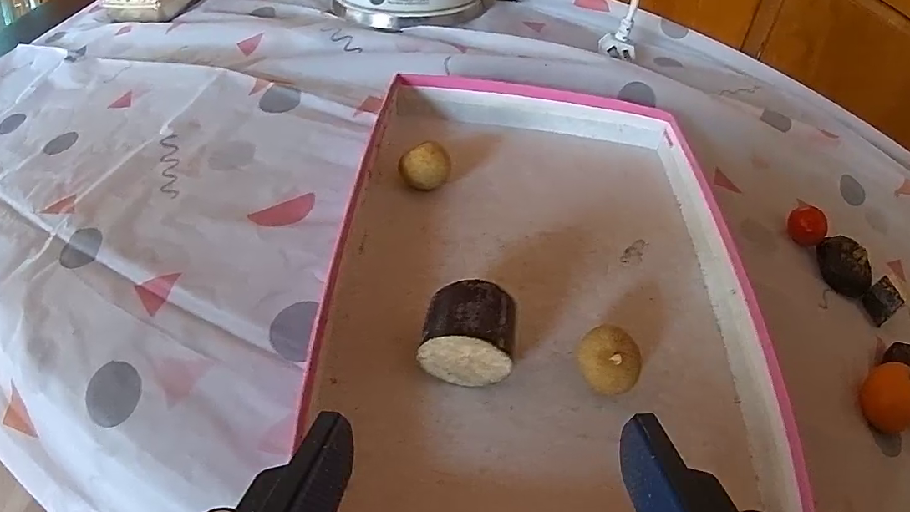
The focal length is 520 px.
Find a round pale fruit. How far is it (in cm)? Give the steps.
Location: (424, 166)
Edges: (404, 181), (448, 153)
Apparent span = sqrt((448 - 404)^2 + (181 - 153)^2) = 52 px
Physical span: about 2.7 cm
Distance = focal length * physical span / apparent span = 520 * 2.7 / 52 = 27.0 cm
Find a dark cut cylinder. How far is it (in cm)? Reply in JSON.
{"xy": [471, 321], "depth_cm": 18.2}
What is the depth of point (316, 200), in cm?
26.6
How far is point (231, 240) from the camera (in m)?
0.239
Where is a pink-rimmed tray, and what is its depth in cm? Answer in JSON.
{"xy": [755, 325], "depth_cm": 21.2}
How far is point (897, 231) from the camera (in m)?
0.358
